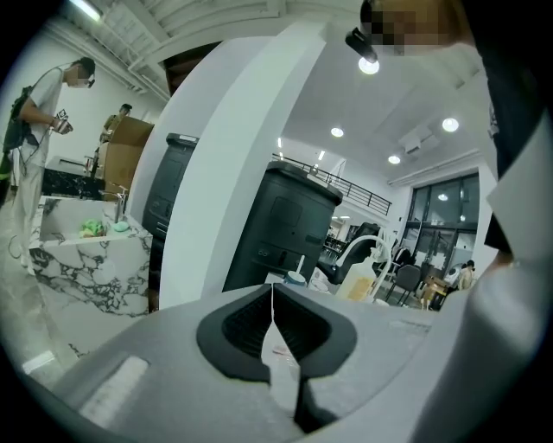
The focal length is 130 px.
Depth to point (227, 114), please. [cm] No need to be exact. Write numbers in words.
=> Thirty-seven centimetres
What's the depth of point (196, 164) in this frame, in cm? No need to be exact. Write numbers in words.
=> Thirty-nine centimetres
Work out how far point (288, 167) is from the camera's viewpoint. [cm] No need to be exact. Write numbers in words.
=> Sixty-one centimetres
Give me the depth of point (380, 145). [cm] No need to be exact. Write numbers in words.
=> Four hundred three centimetres
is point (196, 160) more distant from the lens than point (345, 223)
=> No
